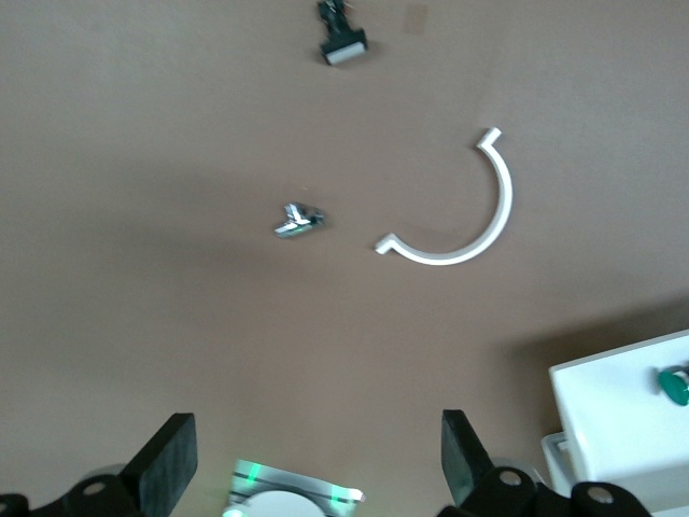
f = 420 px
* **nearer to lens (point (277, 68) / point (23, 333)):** point (277, 68)
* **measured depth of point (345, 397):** 0.594 meters
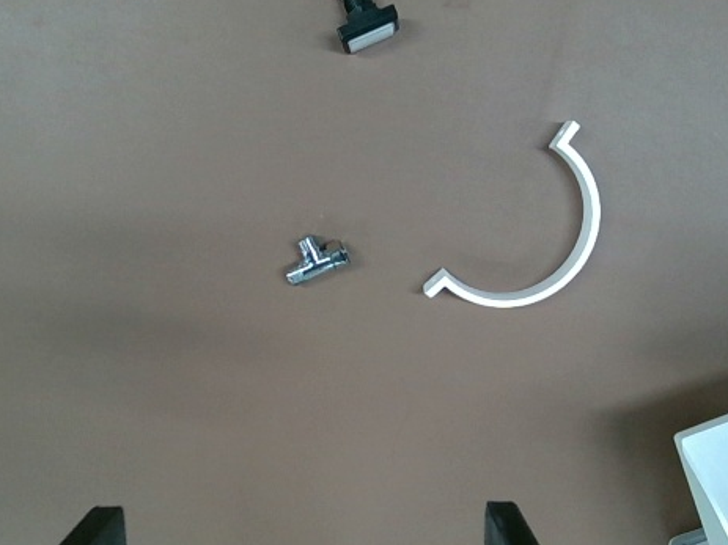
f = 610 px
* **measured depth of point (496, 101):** 0.534 meters
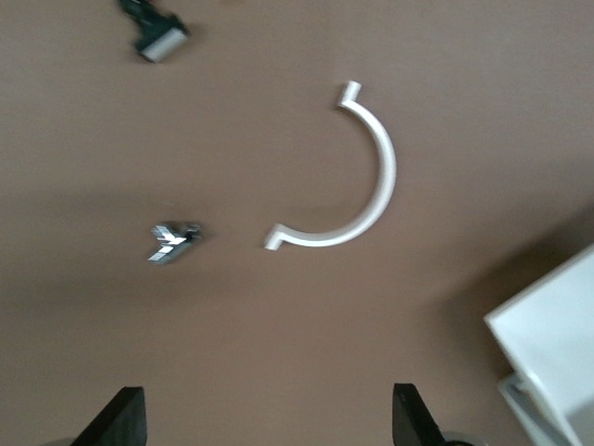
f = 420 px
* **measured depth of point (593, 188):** 0.491 meters
